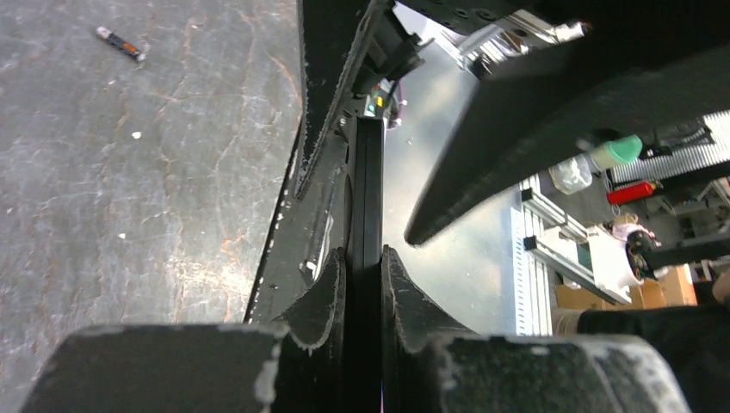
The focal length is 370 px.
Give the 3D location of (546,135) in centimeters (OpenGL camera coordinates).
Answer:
(4.3, 1.8, -9.1)

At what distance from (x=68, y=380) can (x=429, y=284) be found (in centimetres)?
52.9

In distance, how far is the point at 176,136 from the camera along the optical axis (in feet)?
1.218

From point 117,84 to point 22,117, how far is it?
0.080 meters

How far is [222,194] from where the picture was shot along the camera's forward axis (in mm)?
384

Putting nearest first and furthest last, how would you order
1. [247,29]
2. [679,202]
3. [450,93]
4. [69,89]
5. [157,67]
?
[69,89]
[157,67]
[247,29]
[450,93]
[679,202]

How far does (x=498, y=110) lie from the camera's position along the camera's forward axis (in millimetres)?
112

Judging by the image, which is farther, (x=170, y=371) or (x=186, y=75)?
(x=186, y=75)

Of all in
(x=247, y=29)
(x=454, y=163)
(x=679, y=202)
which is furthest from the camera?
(x=679, y=202)

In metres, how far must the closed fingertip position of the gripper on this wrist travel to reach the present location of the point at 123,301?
0.261

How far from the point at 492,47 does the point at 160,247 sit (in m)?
0.852

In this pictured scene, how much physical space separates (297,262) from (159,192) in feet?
0.507

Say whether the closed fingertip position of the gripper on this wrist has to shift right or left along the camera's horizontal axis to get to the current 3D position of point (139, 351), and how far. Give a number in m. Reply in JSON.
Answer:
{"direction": "left", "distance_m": 0.018}

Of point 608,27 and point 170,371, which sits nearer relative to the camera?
point 170,371

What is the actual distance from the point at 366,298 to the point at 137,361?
0.281ft

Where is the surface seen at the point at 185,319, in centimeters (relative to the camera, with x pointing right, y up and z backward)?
(-16.6, -10.1, -33.0)

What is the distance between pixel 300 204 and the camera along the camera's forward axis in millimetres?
439

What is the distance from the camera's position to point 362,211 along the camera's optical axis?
0.398 feet

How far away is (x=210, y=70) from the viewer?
418 millimetres

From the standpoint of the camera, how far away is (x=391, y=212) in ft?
1.742

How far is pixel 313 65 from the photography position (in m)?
0.086

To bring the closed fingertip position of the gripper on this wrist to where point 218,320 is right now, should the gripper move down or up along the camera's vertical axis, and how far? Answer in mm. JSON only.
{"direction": "down", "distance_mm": 87}

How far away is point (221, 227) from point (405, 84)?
1.383 ft

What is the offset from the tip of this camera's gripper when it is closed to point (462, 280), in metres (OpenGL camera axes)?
(0.148, -0.099, -0.440)

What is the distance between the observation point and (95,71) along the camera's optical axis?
0.341 m

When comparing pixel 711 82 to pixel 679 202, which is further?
pixel 679 202

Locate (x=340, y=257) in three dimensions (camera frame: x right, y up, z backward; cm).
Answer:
(-1.1, -1.8, -12.9)
